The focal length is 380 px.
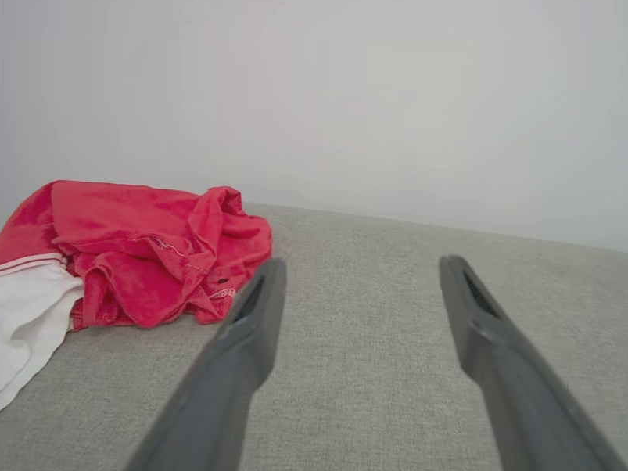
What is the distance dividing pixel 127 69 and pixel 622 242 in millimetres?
894

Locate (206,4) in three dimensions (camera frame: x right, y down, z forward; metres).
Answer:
(-0.145, -0.313, 0.521)

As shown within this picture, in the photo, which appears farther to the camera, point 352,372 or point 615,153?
point 615,153

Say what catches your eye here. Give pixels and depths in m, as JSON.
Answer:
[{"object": "garment", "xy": [139, 252], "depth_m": 0.325}]

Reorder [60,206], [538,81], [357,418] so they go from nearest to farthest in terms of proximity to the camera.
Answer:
[357,418], [60,206], [538,81]

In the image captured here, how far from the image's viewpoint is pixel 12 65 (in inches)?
23.29

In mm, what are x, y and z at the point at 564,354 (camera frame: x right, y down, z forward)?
(199, 96, 289)

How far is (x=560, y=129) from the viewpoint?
56.5 centimetres

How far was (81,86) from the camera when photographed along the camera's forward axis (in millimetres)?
597

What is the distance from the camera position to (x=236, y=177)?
0.65 m

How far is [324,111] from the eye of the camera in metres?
0.58

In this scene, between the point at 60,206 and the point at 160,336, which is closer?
the point at 160,336

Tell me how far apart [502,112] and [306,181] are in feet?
1.09

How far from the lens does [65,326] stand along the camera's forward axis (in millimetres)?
295

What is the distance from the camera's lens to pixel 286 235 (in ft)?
1.42

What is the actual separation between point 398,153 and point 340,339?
39.1 centimetres

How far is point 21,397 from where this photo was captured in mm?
258

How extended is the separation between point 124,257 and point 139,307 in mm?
48
